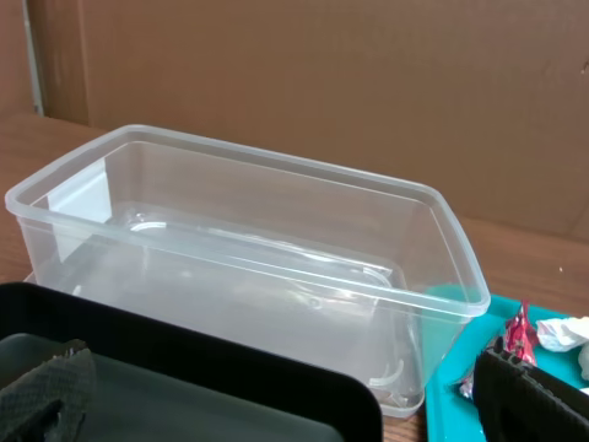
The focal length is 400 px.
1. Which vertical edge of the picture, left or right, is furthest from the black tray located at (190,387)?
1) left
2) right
2
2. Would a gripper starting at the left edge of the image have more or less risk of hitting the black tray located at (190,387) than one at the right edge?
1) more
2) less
1
